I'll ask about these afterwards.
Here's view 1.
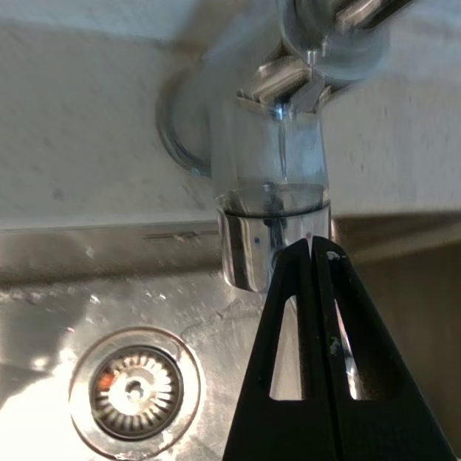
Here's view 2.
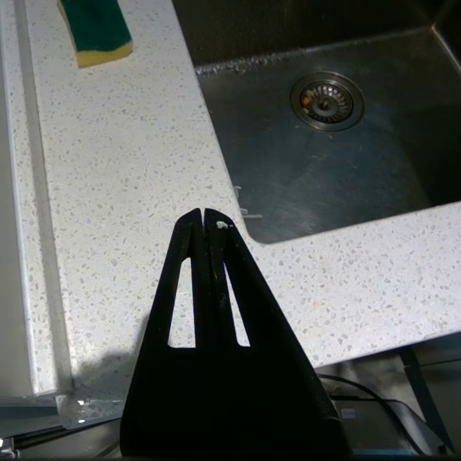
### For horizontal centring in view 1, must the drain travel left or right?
right

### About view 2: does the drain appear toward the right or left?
right

